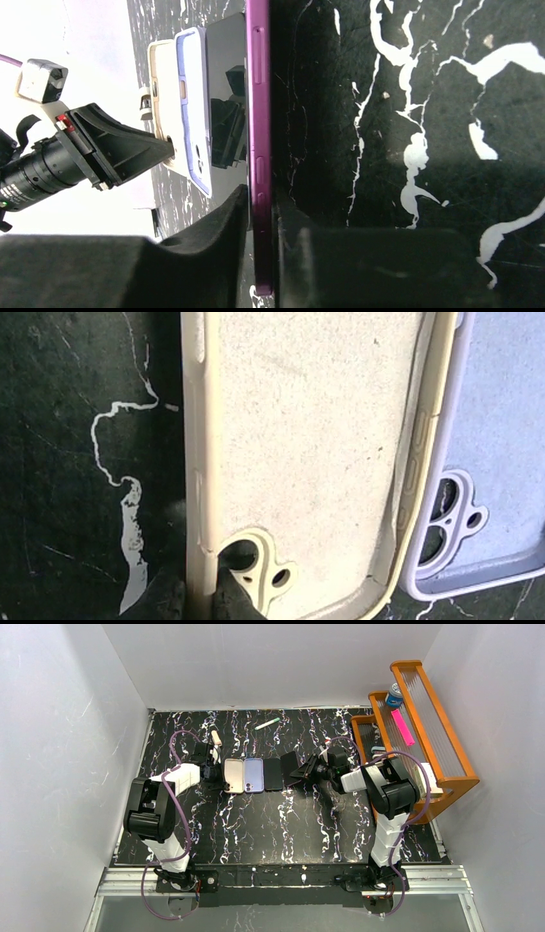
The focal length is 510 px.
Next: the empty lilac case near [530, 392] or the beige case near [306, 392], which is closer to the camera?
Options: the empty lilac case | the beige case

the beige case

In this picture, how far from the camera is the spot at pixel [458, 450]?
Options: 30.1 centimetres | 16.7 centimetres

16.7 centimetres

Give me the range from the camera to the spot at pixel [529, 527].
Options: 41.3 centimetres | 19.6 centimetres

19.6 centimetres

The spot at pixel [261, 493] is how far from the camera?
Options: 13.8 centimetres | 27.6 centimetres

13.8 centimetres

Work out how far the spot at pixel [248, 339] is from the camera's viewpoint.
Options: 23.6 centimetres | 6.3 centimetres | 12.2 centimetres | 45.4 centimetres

12.2 centimetres

